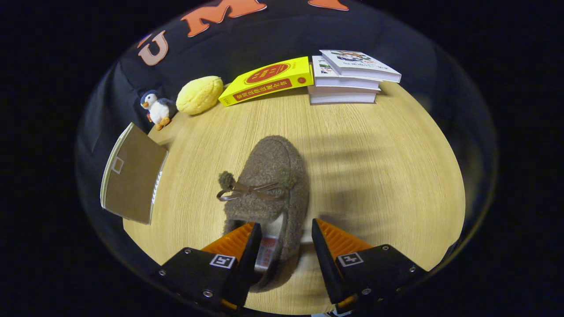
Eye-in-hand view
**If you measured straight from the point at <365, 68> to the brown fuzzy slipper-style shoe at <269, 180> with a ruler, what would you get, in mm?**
305 millimeters.

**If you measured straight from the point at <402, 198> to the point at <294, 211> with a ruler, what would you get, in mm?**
162 millimeters.

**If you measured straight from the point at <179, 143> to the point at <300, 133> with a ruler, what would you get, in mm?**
361 millimeters.

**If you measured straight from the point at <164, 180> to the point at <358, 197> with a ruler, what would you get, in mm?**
444 millimeters.

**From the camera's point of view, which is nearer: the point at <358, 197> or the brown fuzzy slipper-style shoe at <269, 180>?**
The brown fuzzy slipper-style shoe at <269, 180>.

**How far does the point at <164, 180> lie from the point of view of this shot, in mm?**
285 millimeters.

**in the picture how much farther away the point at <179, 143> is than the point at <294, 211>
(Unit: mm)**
208 millimeters.

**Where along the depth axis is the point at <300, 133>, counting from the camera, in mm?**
254 millimeters.

